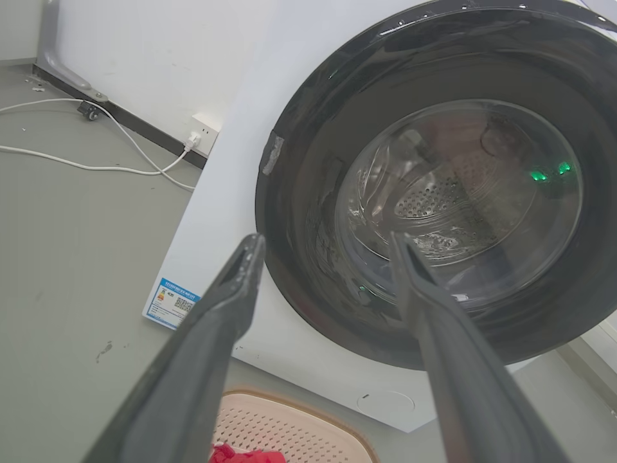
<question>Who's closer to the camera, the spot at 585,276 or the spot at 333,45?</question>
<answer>The spot at 333,45</answer>
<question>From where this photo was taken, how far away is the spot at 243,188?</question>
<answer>~444 millimeters</answer>
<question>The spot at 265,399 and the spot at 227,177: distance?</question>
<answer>~332 millimeters</answer>
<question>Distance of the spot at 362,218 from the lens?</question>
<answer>~484 millimeters</answer>
